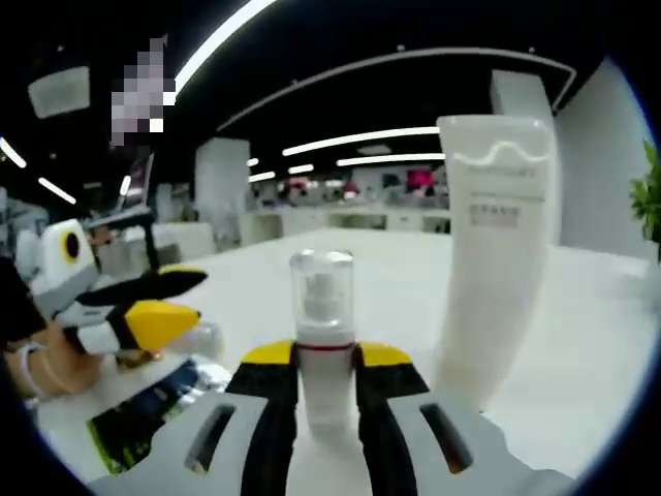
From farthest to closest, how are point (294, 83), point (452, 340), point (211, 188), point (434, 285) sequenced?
point (211, 188), point (294, 83), point (434, 285), point (452, 340)

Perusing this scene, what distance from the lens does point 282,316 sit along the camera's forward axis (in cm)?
29.5

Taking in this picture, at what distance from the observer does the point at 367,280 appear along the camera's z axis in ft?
1.39

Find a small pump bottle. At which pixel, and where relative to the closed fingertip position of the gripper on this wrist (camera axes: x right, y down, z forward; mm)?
[322, 296], offset (-14, -35, -37)

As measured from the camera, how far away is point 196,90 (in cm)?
229.1

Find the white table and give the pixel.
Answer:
(578, 351)

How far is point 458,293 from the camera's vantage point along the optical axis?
0.09 metres

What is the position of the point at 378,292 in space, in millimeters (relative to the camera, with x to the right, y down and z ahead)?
(85, 78, 364)

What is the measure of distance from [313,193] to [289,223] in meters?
1.68

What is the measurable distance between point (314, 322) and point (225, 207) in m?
4.46

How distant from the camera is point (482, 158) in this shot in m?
0.07

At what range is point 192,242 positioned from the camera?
1793mm

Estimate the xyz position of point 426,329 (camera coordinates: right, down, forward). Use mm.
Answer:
(122, 103, 243)

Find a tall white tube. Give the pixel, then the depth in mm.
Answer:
[496, 259], 75 mm

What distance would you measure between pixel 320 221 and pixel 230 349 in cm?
262.5

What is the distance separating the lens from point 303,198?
4.53 m

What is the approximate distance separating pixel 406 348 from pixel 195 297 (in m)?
0.36

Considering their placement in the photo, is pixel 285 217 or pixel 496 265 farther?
pixel 285 217

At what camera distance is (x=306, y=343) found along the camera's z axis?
0.09m

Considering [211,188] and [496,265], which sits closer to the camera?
[496,265]
